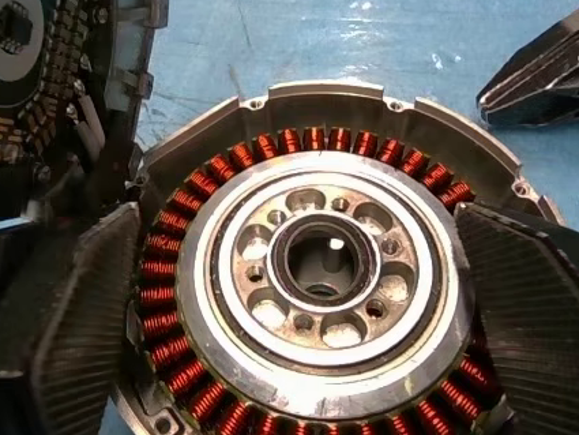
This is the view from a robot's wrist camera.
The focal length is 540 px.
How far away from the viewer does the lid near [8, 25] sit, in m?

0.078 meters

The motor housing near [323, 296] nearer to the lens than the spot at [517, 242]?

No

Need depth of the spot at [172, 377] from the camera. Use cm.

9.7 centimeters

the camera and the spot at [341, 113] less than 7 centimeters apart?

No

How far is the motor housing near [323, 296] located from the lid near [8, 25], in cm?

7.4 centimeters

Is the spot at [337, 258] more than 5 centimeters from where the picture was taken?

Yes

